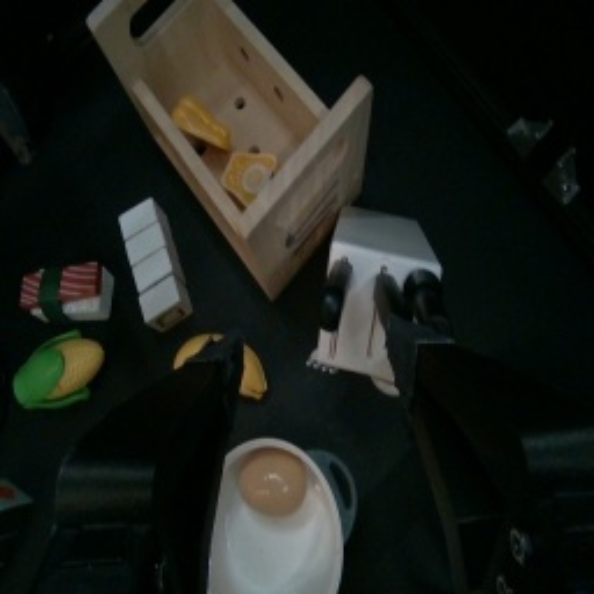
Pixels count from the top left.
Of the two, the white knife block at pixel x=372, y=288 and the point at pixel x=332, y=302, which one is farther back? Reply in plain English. Farther: the white knife block
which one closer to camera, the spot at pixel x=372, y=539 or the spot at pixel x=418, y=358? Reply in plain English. The nearer one is the spot at pixel x=418, y=358.
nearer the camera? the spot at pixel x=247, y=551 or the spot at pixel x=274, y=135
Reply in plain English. That would be the spot at pixel x=247, y=551.
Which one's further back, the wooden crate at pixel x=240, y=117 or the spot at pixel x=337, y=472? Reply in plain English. The wooden crate at pixel x=240, y=117 is more distant.
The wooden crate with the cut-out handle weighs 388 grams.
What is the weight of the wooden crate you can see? 388 grams
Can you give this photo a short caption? Toy food and kitchen items on a dark surface
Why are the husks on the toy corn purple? They aren't purple; they're green.
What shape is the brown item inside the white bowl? It is rounded and oval, like an egg.
